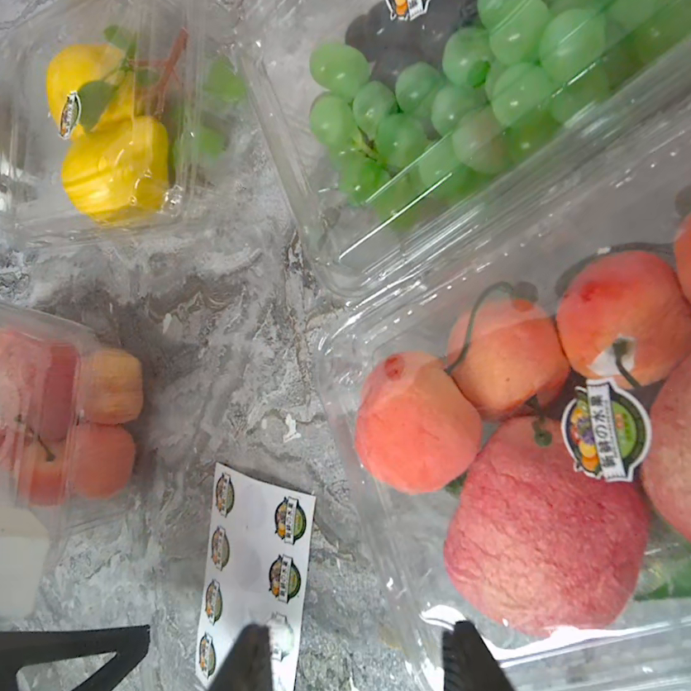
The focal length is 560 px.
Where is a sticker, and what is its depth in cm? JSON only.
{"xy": [605, 423], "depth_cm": 14.5}
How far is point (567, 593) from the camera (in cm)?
16.7
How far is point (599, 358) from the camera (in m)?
0.177
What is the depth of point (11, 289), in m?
0.486
